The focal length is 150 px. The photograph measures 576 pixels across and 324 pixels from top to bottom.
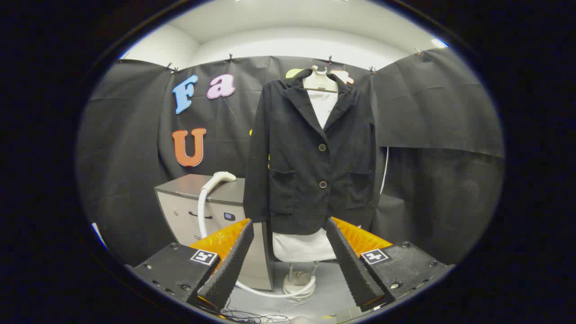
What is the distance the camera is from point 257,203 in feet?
1.495

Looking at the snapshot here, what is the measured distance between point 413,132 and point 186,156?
151.6 cm

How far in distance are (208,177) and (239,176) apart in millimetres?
269

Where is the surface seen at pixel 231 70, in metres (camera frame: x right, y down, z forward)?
(-0.457, -0.799, 0.787)

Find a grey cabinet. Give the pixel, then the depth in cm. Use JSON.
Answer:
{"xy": [189, 203], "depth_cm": 42.6}

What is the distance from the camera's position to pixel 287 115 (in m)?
0.423

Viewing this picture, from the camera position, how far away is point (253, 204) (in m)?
0.452

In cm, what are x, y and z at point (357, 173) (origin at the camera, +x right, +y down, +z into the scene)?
(21.2, 3.7, 44.1)

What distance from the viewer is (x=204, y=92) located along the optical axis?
2.618 ft

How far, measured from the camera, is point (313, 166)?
42.1 centimetres

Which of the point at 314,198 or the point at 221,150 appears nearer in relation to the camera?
the point at 314,198

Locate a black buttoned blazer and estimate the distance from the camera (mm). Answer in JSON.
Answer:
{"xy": [310, 157], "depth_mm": 421}

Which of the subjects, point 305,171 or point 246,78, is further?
point 246,78

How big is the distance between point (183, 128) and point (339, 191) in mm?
1118

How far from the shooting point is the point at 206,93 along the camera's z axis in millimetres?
803

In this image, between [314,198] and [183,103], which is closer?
[314,198]

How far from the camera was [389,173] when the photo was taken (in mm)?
952

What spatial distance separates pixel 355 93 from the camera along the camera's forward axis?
0.451 m

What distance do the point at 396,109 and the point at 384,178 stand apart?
2.066 ft
